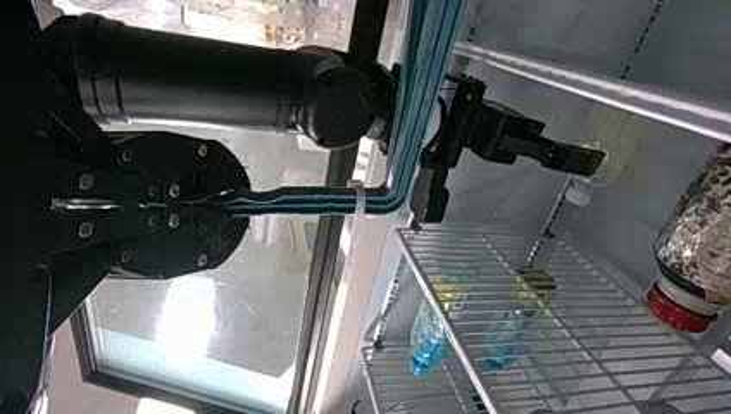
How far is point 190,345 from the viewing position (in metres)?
0.827

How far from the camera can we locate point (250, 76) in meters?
0.310

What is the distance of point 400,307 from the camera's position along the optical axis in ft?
2.330

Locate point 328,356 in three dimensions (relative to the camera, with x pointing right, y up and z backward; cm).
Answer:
(-7.6, -30.8, -76.0)

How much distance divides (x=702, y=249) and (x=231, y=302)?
0.746m

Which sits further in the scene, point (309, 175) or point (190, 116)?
point (309, 175)

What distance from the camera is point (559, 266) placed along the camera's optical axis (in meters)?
0.691

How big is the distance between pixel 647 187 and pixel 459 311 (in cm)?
35.7

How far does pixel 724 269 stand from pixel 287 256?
0.614 meters

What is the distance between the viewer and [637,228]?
1.898 ft

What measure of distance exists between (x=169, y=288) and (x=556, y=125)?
0.779 meters

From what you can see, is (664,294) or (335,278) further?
(335,278)

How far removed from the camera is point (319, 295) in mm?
688

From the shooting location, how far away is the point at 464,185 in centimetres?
61.0

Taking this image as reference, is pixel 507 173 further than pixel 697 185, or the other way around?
pixel 507 173

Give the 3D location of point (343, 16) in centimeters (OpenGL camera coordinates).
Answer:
(-3.2, 27.7, -54.5)

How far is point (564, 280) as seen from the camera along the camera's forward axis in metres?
0.680

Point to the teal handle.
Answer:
(319, 200)
